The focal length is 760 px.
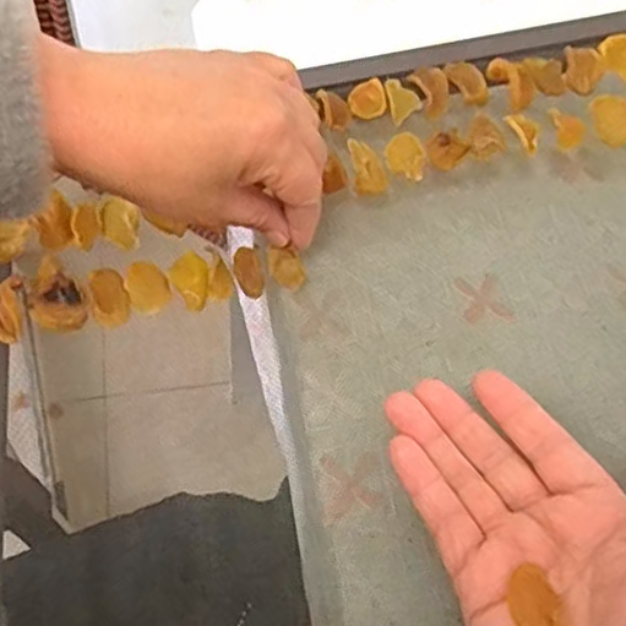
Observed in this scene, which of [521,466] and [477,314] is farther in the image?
[477,314]

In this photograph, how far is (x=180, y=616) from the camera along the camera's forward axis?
11.78 inches

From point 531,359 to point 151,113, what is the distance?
0.687 feet

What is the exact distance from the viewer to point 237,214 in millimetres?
341

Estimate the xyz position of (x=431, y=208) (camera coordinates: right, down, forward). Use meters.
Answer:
(0.065, -0.057, 0.416)

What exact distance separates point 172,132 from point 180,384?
2.968 ft

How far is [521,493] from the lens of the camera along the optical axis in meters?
0.30

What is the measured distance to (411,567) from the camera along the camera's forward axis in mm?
310

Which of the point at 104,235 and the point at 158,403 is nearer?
the point at 104,235

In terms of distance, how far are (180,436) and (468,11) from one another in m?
0.81

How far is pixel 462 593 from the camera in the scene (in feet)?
0.93

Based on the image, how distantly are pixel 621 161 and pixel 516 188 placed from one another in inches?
2.79

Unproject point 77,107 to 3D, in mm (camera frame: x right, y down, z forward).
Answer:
(-88, -77, 284)

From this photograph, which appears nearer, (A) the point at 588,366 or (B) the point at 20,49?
(B) the point at 20,49

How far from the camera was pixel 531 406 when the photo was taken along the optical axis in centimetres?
30.8

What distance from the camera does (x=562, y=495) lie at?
293 mm

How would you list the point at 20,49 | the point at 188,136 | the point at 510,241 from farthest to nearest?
the point at 510,241 > the point at 188,136 > the point at 20,49

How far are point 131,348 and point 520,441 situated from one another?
3.056ft

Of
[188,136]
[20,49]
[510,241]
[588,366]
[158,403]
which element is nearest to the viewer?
[20,49]

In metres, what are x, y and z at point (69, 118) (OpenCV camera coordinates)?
(-0.090, -0.072, 0.282)

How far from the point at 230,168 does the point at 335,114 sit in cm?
12.4

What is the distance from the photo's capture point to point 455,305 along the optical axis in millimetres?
382

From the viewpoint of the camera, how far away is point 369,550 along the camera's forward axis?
1.024 ft
